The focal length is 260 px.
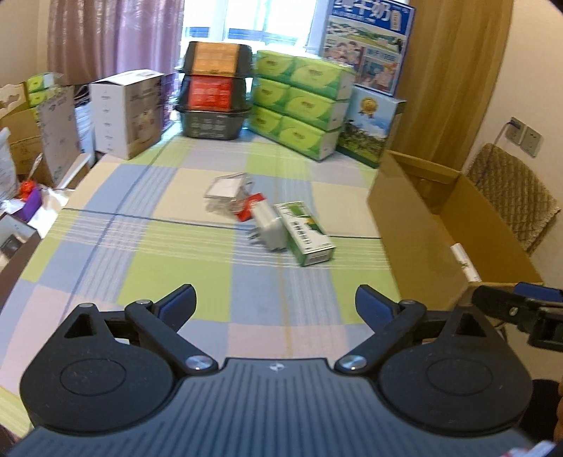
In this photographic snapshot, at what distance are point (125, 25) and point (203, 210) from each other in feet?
4.708

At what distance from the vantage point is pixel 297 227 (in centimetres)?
40.5

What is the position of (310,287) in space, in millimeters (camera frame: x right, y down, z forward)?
(47, 88, 359)

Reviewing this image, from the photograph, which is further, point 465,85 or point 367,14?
point 465,85

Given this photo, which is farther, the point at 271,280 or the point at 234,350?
the point at 271,280

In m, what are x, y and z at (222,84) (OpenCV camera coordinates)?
(-0.132, -0.335, 0.561)

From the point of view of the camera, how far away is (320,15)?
1271 mm

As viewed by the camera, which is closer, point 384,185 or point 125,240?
point 125,240

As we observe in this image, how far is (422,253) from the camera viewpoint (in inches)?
12.65

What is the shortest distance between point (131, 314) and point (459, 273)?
30.3 cm

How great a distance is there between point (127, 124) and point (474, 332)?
24.29 inches

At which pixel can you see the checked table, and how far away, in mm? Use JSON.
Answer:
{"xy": [141, 246], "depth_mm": 358}

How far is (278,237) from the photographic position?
0.381 meters

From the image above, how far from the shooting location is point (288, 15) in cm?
135.3

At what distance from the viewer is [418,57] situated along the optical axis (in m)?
0.621

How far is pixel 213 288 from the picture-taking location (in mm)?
329

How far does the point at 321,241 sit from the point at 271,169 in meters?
0.259

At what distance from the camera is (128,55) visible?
44.35 inches
